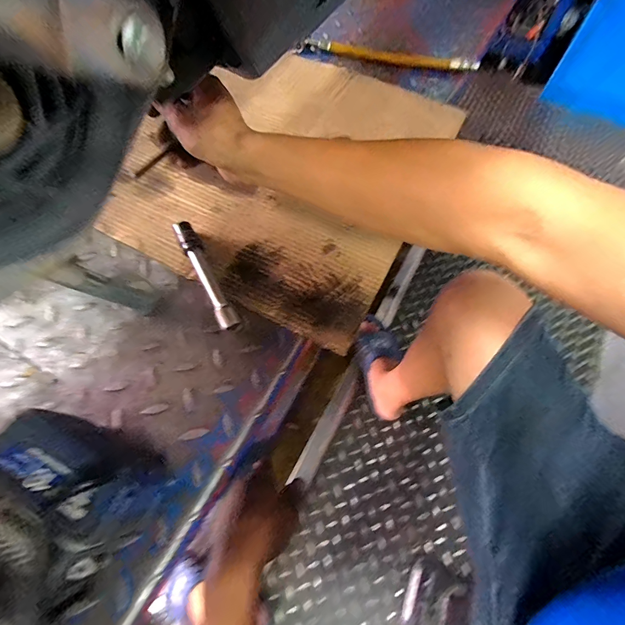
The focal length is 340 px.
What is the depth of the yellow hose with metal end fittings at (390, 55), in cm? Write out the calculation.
Endpoints: (303, 45), (478, 69)
True span ≈ 29.2 cm
Span in pixels = √((478 − 303)² + (69 − 45)²) = 177 px
Depth = focal length × true span / span in pixels = 340 × 29.2 / 177 = 56.1 cm
